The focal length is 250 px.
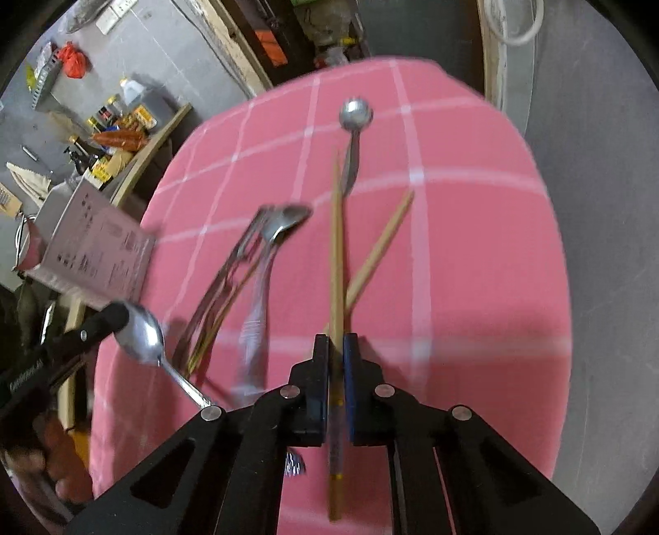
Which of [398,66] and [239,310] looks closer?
[239,310]

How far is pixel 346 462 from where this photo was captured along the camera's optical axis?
91 millimetres

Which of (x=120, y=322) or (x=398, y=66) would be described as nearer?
(x=120, y=322)

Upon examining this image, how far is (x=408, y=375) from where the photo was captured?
0.350ft

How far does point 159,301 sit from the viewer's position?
0.667 feet

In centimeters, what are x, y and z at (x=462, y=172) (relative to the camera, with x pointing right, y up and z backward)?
(8.1, 6.5, -13.1)

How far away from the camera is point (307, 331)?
0.444 feet

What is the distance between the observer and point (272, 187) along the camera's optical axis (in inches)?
8.25

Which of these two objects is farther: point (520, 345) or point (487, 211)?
point (487, 211)

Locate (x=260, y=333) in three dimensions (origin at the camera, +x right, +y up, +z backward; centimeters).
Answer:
(-4.2, -3.4, -14.4)

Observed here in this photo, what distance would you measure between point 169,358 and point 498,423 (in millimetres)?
219

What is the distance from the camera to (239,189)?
22.8 centimetres

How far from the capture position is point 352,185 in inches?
6.41

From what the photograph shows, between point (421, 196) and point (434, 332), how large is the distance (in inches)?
3.02

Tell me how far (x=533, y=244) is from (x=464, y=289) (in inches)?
2.08

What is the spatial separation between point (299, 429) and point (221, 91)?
847 millimetres

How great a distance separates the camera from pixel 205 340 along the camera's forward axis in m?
0.157
